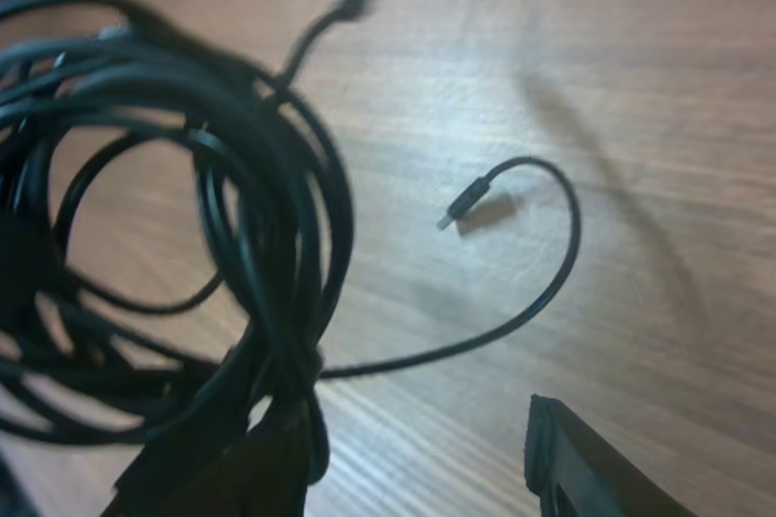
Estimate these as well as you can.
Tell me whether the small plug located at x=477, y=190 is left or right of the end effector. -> right
